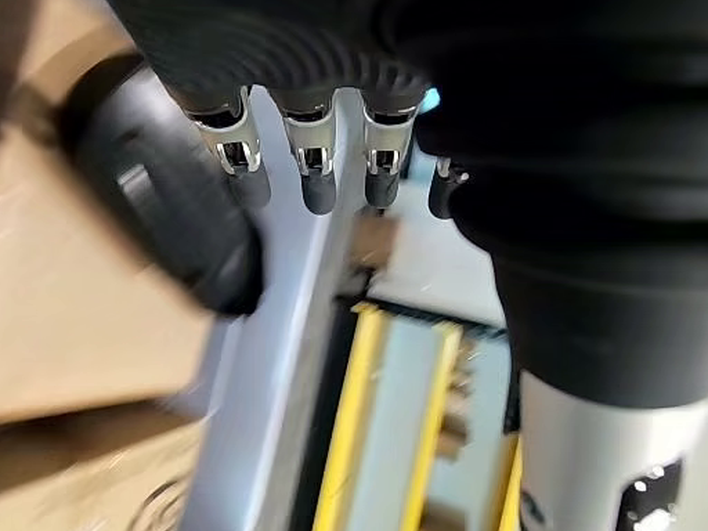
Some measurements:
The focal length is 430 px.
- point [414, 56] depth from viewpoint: 68mm
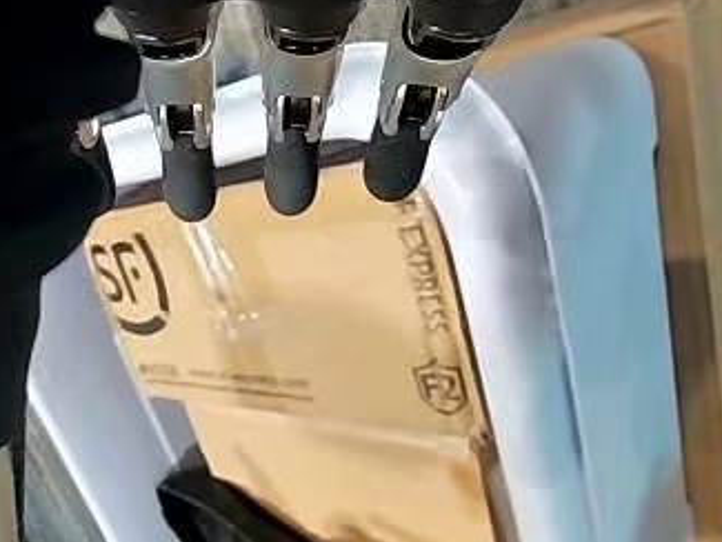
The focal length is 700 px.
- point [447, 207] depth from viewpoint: 196mm
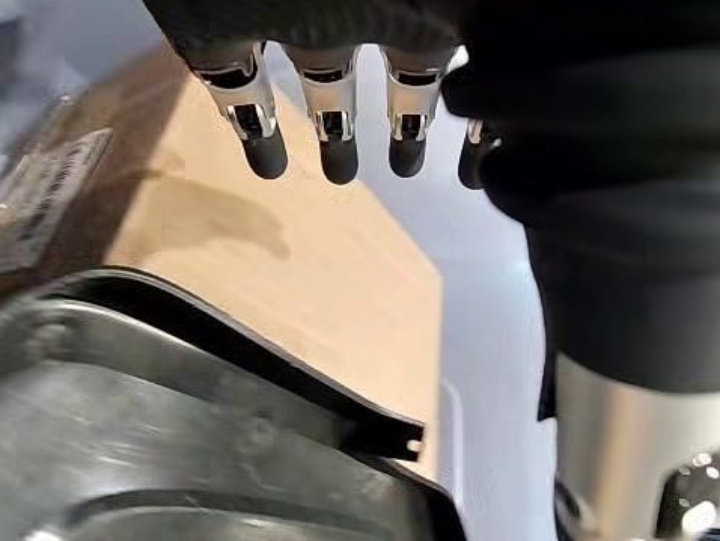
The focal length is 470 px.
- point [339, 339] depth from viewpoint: 270mm
